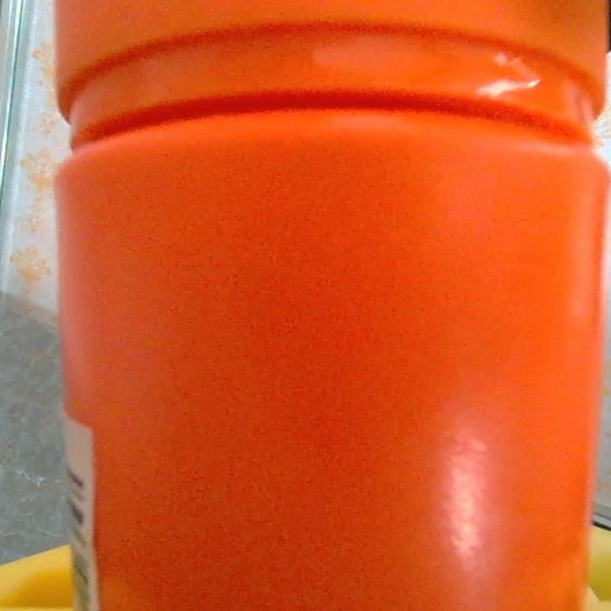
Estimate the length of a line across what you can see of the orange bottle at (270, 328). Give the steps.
Real size ≈ 5.6 cm
Edge pixels: (62, 328), (600, 328)
Apparent size = 600 − 62 = 538 px
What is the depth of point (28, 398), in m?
0.507
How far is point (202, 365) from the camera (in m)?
0.047
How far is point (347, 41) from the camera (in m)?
0.045
